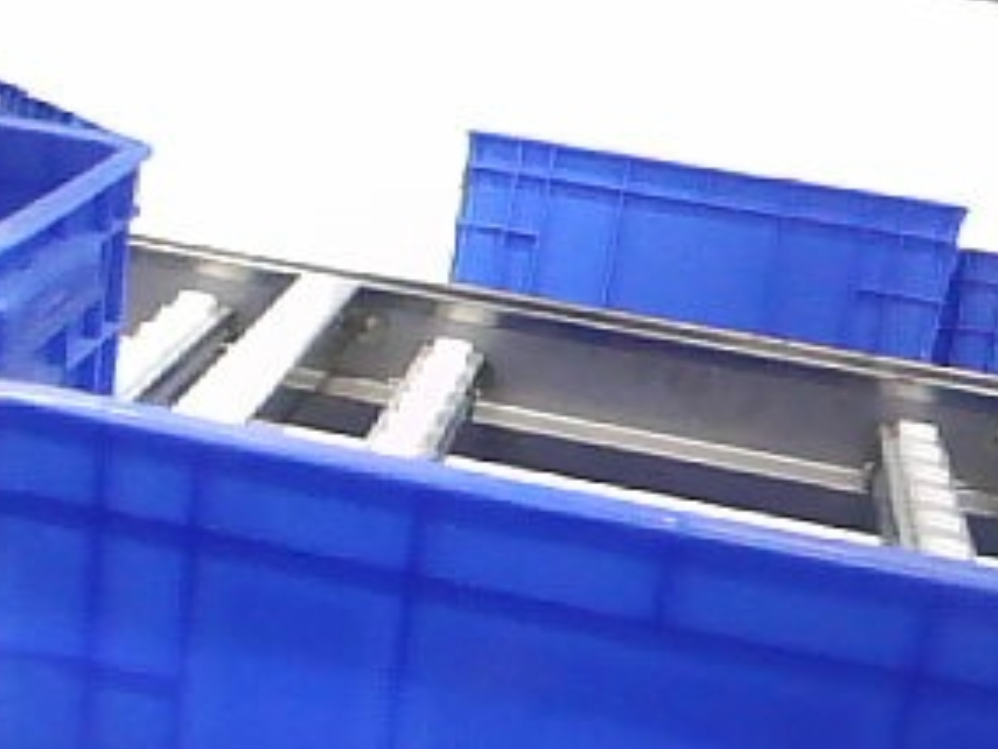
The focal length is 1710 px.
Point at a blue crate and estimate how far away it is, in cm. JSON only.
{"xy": [653, 236], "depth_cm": 114.5}
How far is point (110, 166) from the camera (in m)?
0.693
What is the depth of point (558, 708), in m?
0.465
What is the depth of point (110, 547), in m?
0.475
